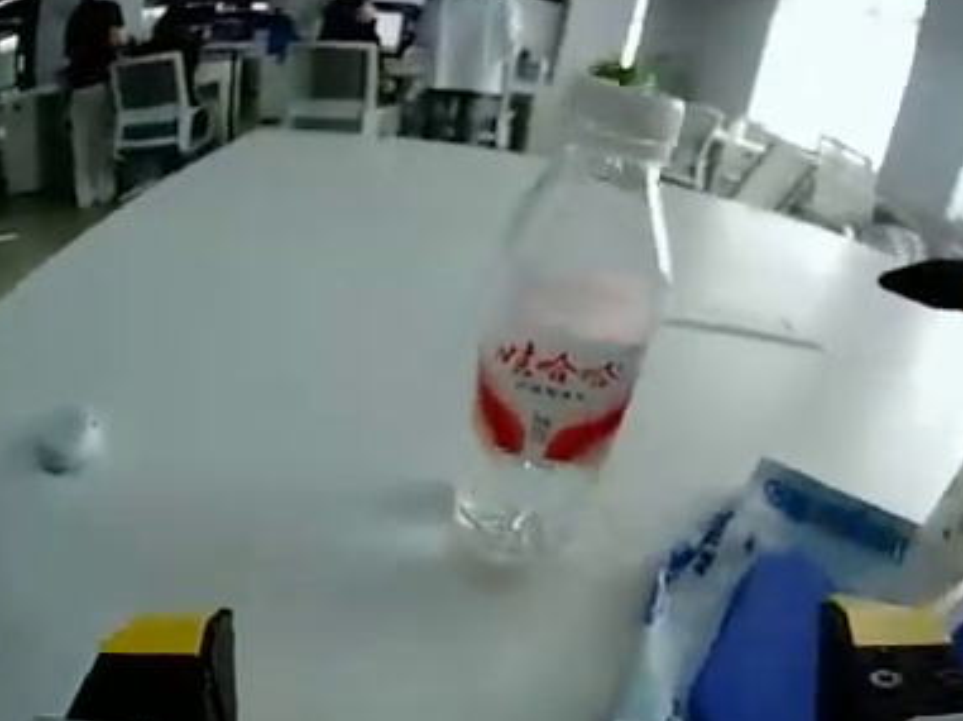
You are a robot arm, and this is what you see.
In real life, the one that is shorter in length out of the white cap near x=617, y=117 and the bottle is the white cap.
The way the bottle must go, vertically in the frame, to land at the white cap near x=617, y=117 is up.
